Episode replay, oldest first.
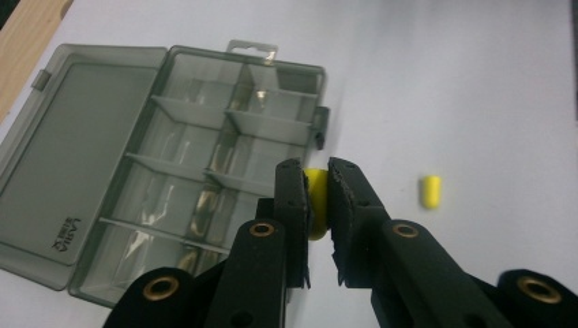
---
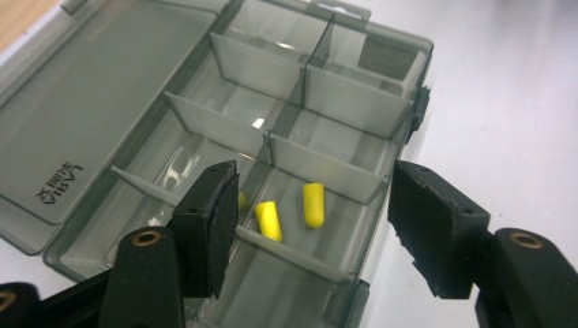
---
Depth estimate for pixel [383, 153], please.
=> About 0.195 metres
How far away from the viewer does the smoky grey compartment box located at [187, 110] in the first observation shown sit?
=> About 0.236 metres
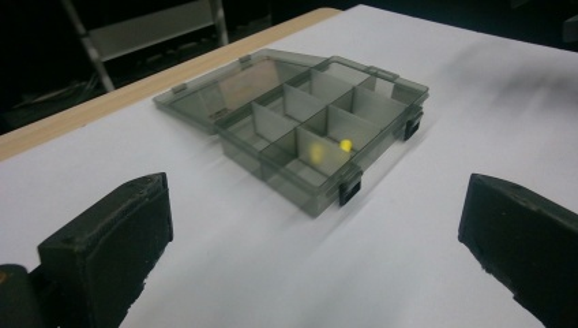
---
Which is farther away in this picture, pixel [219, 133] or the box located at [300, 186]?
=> Pixel [219, 133]
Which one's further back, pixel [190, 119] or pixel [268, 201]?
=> Pixel [190, 119]
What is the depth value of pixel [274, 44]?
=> About 0.512 metres
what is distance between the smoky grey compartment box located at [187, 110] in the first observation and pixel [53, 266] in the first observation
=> About 0.151 metres
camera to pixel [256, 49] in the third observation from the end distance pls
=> About 0.249 metres
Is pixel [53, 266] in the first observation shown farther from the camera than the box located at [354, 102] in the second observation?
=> Yes
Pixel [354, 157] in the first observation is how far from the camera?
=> About 0.246 metres
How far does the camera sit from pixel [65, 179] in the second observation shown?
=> About 0.169 metres
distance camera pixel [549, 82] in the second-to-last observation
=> About 0.220 metres
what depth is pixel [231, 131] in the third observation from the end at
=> About 0.237 metres
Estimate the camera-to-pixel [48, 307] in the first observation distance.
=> About 0.225 metres
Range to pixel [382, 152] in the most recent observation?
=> About 0.301 metres
